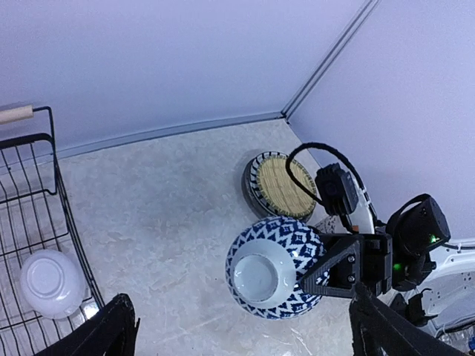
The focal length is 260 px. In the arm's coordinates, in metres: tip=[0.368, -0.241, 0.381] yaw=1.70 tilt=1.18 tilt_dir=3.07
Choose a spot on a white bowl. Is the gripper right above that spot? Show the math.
White bowl: at (52, 281)
Where the gripper would land: (143, 339)
Error right in the picture: about -0.150 m
Error up in the picture: about 0.049 m
Picture right, in the arm's axes = (cos(yaw), sin(yaw)) = (cos(1.70), sin(1.70)) = (-0.129, 0.992)
Picture up, in the arm's axes = (-sin(yaw), cos(yaw)) = (-0.992, -0.129)
Move = error right * picture right + error up * picture up = -0.150 * (-0.129, 0.992) + 0.049 * (-0.992, -0.129) = (-0.029, -0.155) m
Target = tip + move = (0.368, -0.241) + (-0.029, -0.155) = (0.339, -0.396) m
Distance to move = sqrt((-0.029)^2 + (-0.155)^2) = 0.158 m
Lined up (within 0.02 m)? 0.158 >= 0.02, so no
